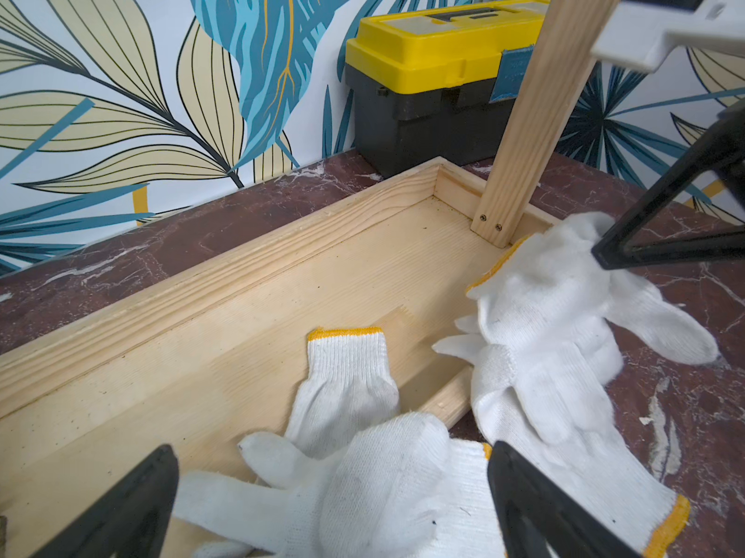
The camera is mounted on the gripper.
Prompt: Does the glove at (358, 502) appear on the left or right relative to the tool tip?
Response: Right.

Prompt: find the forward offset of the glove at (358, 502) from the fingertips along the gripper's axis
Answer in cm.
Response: 3.4 cm.

